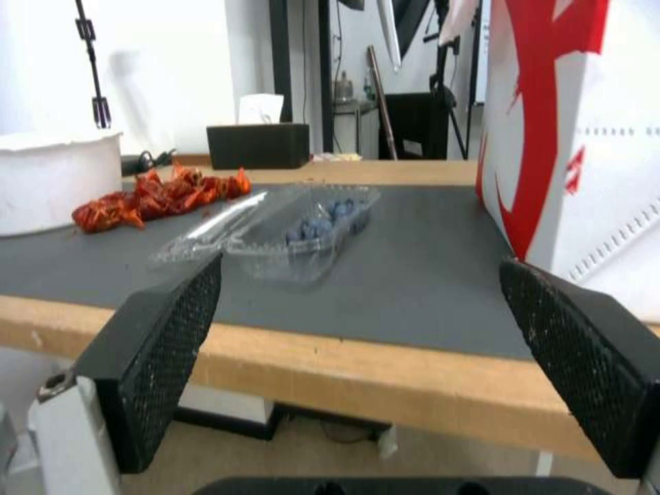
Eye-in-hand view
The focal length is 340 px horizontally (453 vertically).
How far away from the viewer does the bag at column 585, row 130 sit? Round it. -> 8 inches
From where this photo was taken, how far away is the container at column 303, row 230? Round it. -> 14 inches
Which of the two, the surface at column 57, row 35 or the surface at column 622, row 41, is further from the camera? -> The surface at column 57, row 35
